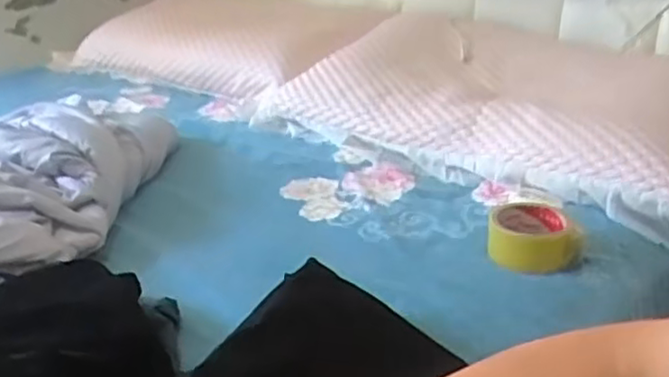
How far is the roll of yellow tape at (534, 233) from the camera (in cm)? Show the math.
Edges: (487, 238), (582, 238)
Real span ~ 10.9 cm
Span in pixels = 582 - 487 = 95 px
Focal length ~ 670 px
Distance = focal length * real span / span in pixels = 670 * 10.9 / 95 = 76.9 cm
